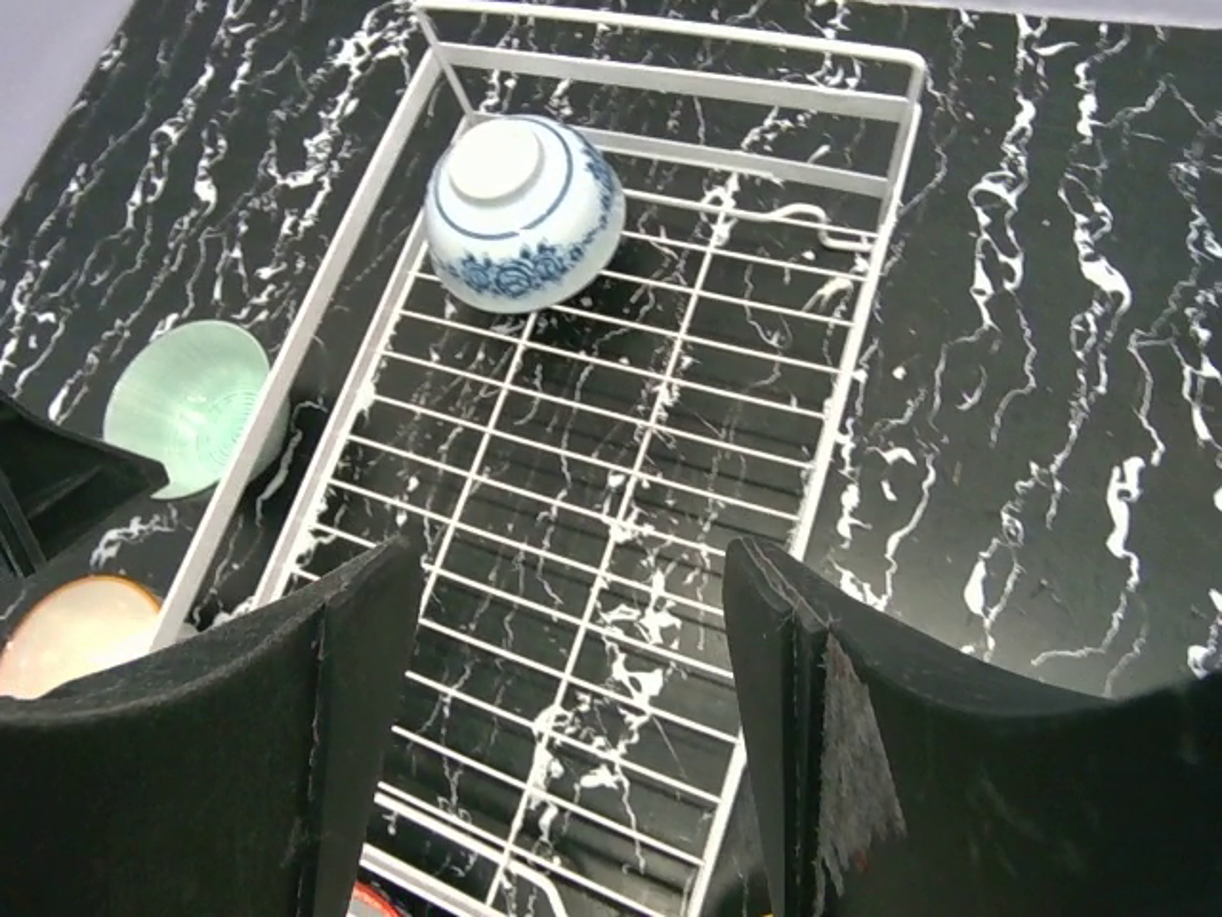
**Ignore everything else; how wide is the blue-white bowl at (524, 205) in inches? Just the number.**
4.2

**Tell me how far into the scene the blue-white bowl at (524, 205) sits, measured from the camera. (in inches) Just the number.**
14.9

